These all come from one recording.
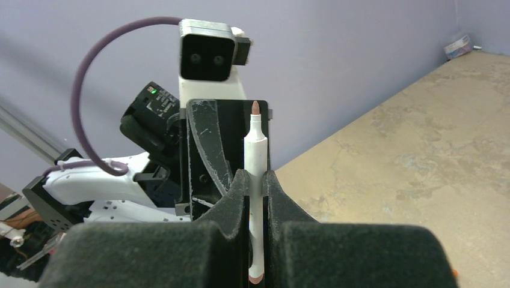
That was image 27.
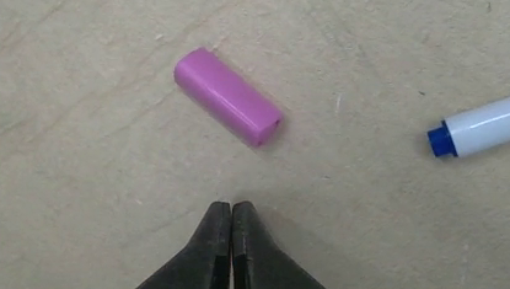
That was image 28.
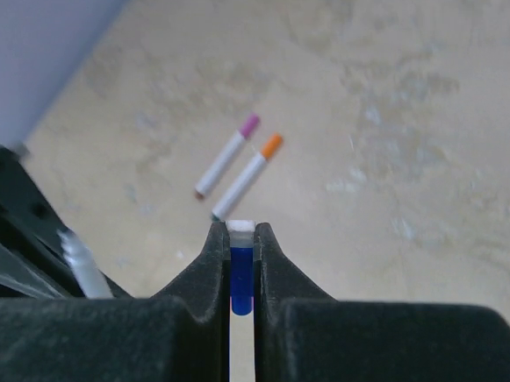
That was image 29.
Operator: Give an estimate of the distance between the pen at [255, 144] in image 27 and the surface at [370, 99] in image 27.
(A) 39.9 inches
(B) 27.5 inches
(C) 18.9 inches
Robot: (B)
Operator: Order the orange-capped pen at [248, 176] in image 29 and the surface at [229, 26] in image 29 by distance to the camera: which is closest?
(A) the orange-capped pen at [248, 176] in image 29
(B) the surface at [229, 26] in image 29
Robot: (A)
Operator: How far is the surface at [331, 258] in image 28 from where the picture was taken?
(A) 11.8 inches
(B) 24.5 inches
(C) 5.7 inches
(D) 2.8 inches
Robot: (C)
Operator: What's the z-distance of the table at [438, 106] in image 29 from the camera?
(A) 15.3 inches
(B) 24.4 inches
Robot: (A)
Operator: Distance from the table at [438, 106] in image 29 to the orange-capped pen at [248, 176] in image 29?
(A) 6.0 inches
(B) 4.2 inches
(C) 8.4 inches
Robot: (C)
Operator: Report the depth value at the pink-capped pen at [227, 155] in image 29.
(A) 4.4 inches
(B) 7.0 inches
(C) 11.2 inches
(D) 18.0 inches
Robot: (D)
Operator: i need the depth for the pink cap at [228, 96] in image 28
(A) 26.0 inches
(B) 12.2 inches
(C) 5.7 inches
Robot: (C)
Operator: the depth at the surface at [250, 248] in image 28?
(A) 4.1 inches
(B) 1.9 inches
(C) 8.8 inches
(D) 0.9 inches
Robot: (A)
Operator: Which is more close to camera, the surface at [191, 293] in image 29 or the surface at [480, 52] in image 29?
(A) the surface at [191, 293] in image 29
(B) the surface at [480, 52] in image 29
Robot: (A)
